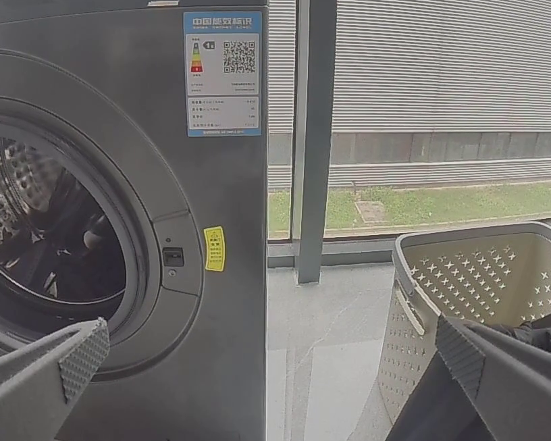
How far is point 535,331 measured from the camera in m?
0.429

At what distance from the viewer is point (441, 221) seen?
118.6 centimetres

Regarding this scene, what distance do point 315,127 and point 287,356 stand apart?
0.552m

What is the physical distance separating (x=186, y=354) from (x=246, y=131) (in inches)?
11.92

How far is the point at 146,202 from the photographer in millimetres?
343

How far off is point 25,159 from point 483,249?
2.722 ft

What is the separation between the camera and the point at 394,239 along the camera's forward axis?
1166mm

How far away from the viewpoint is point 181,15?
0.249 metres

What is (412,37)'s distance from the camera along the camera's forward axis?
2.858ft

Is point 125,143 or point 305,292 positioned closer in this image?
point 125,143

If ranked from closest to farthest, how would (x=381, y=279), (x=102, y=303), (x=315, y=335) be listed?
(x=102, y=303)
(x=315, y=335)
(x=381, y=279)

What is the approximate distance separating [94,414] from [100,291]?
20.9cm

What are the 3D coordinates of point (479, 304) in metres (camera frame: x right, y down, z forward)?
(0.456, 0.203, 0.737)

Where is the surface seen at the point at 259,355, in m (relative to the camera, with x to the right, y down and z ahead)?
(-0.020, 0.177, 0.454)

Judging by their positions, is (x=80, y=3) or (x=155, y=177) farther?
(x=155, y=177)

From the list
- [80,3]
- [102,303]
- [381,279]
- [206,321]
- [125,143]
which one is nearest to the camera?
[80,3]

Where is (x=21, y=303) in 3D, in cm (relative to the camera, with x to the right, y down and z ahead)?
(-38.1, 14.2, 46.5)

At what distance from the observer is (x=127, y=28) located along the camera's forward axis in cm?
25.0

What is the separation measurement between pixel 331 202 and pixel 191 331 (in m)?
0.762

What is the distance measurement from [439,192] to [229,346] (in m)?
0.951

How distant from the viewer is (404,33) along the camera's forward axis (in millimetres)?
865

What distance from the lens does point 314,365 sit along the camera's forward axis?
31.69 inches

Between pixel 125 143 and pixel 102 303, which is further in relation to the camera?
pixel 102 303
